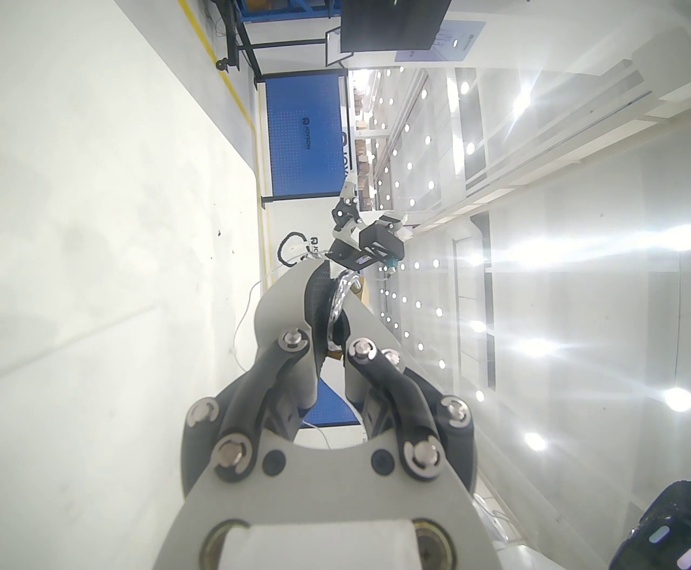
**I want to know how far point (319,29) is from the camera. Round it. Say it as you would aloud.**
two hundred forty-seven centimetres

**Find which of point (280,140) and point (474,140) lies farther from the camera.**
point (474,140)

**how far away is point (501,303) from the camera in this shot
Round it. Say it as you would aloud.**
three hundred eighty-four centimetres

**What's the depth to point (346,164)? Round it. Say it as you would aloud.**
three hundred twenty-one centimetres

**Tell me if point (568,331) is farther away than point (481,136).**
no

